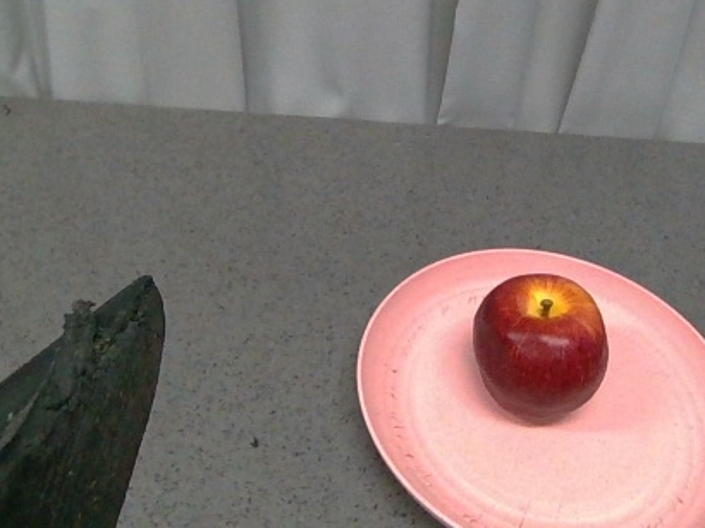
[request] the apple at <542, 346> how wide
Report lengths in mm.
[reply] approximately 75 millimeters
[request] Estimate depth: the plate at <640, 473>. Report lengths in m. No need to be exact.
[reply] approximately 0.38 meters
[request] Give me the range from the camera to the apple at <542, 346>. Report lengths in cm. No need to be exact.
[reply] approximately 37 centimeters
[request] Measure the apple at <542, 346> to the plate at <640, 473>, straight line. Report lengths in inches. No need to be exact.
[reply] approximately 4 inches
